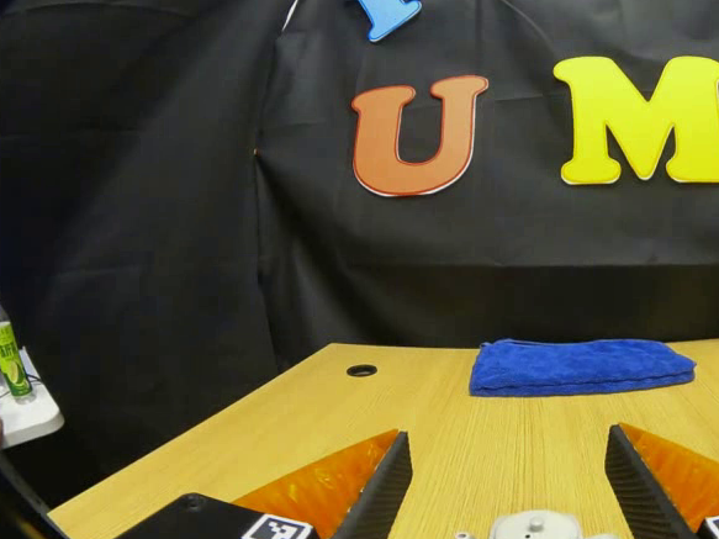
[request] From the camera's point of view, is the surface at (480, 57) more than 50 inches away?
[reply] no
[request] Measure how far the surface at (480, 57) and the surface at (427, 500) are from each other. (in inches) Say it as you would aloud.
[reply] thirty-four inches
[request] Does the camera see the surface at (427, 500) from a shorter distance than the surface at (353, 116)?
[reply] yes
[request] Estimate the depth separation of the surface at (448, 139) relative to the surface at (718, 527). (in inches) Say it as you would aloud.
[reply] twenty-seven inches
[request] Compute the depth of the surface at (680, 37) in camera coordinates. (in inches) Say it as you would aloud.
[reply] eighteen inches
